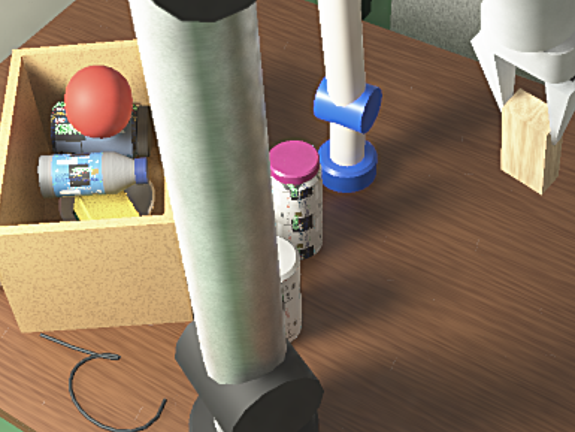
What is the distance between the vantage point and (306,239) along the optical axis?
3.927ft

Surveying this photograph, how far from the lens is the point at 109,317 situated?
3.799 ft

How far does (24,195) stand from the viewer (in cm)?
119.2

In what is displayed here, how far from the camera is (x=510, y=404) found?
3.566ft

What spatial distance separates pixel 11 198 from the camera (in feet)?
3.70

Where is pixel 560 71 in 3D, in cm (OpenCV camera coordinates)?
(21.4, -11.3, 83.0)

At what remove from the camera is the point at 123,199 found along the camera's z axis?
120.3 cm

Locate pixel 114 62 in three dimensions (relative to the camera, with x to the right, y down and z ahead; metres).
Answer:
(-0.211, -0.186, 1.254)

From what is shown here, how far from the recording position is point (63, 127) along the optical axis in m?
1.22

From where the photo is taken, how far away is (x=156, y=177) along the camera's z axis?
4.349ft

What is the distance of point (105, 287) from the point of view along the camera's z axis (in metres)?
1.12
